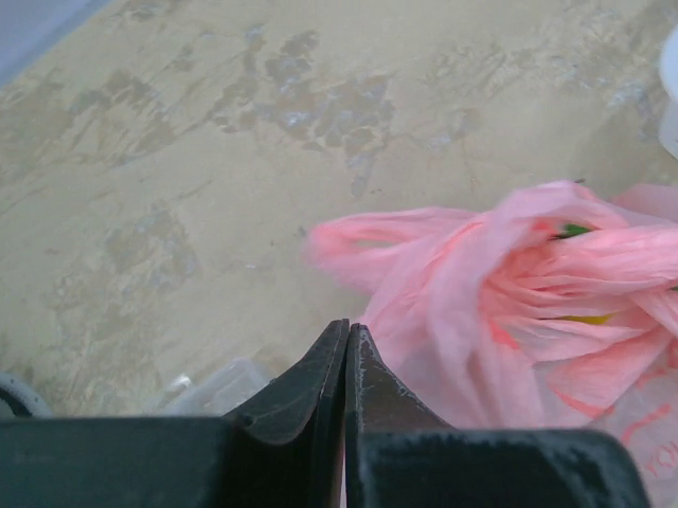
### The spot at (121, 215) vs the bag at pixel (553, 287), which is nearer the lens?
The bag at pixel (553, 287).

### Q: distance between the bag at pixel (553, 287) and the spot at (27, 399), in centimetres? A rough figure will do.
44 cm.

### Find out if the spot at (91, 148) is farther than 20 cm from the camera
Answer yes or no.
Yes.

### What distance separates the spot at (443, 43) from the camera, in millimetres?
401 mm.

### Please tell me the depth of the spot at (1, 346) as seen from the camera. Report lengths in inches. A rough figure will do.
17 in.

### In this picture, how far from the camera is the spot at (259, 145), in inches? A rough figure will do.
16 in.

